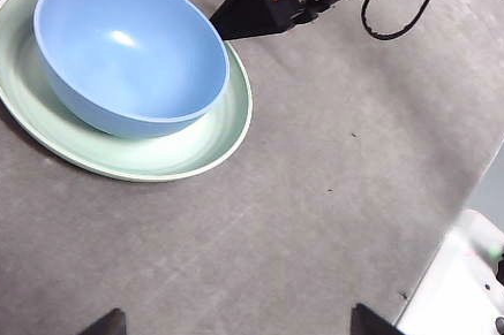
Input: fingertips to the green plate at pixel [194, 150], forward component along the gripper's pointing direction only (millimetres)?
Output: 292
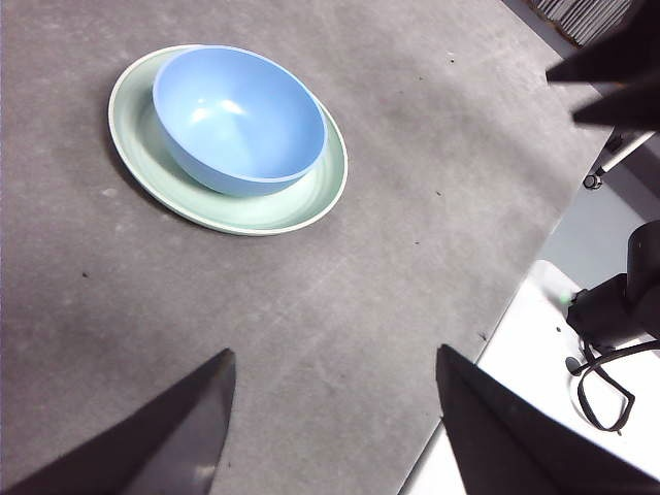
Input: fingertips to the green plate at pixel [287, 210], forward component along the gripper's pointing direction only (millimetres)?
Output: 287
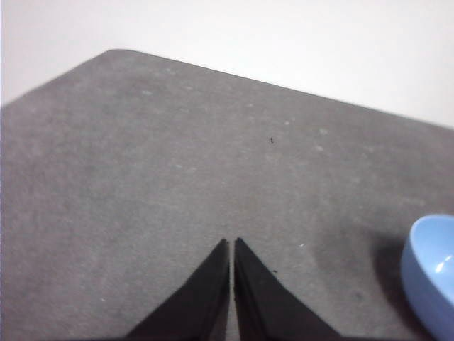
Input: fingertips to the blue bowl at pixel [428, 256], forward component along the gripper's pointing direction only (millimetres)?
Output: 146
